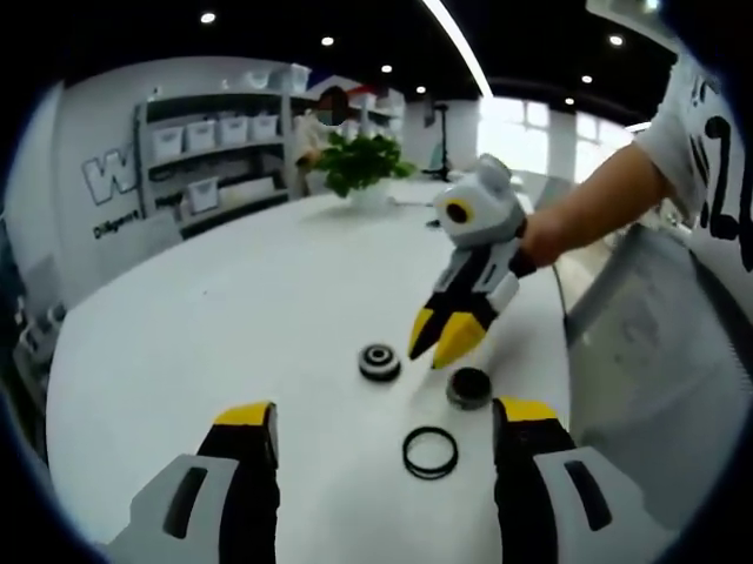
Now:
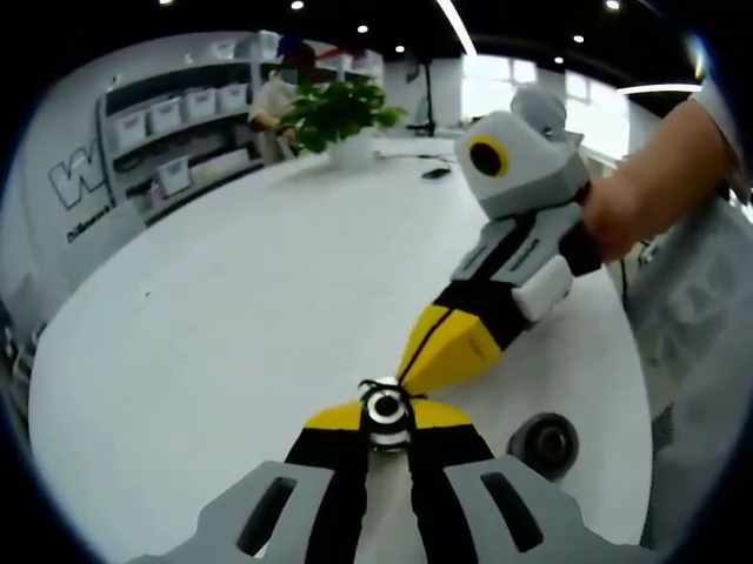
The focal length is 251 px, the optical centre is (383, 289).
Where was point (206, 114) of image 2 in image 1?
[238, 140]
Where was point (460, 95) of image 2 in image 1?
[476, 138]
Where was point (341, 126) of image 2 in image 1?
[363, 175]
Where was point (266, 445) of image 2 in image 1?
[308, 374]
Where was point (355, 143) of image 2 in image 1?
[374, 192]
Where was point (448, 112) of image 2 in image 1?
[463, 155]
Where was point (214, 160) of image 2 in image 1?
[242, 185]
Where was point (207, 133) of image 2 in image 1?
[236, 158]
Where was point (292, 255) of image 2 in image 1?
[325, 276]
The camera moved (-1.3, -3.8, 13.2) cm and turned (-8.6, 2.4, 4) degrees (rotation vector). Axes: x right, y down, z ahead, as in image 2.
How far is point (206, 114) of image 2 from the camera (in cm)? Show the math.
In image 1: (238, 140)
Lens distortion: too large to triangulate
Depth ≈ 125.4 cm
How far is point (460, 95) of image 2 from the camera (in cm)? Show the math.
In image 1: (476, 138)
Lens distortion: too large to triangulate
Depth ≈ 354.5 cm
